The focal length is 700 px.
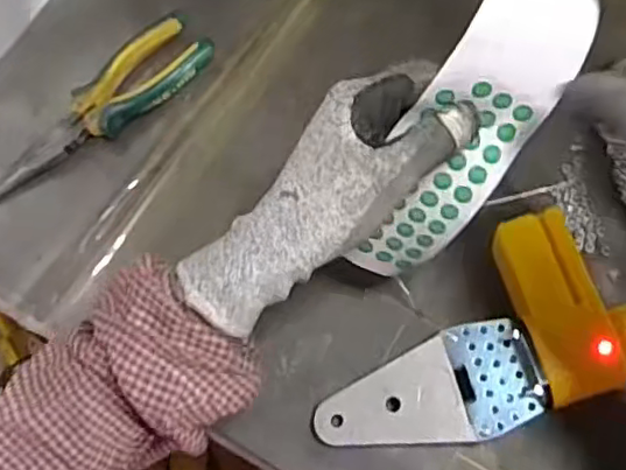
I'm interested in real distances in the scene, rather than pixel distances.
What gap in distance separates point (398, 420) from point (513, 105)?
205 millimetres

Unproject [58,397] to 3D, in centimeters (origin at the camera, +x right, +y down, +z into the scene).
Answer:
(-12.2, 7.8, 34.3)

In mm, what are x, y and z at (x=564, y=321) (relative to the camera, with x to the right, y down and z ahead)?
(151, 52, 410)

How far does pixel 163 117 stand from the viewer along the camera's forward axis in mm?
533

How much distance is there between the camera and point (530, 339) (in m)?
0.414

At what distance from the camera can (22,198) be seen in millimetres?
515

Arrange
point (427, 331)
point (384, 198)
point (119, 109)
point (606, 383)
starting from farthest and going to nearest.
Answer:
point (119, 109) → point (427, 331) → point (606, 383) → point (384, 198)

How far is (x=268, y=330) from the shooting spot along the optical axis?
0.466 m

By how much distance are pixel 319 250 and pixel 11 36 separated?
1.200 feet

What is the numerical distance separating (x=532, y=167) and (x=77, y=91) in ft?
1.110

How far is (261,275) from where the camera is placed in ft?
1.076

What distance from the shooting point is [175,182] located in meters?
0.517

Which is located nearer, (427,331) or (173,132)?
(427,331)

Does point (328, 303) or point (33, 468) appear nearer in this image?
point (33, 468)

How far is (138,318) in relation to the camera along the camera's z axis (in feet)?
1.059

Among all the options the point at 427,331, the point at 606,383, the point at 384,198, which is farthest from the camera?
the point at 427,331

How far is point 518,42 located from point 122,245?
0.304 meters

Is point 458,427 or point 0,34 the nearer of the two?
point 458,427

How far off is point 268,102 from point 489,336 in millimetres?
243

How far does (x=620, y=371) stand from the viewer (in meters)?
0.400

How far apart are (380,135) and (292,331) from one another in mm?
178

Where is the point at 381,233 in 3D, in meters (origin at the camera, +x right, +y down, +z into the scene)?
(0.040, -0.001, 0.401)

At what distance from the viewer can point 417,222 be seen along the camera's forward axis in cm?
38.6
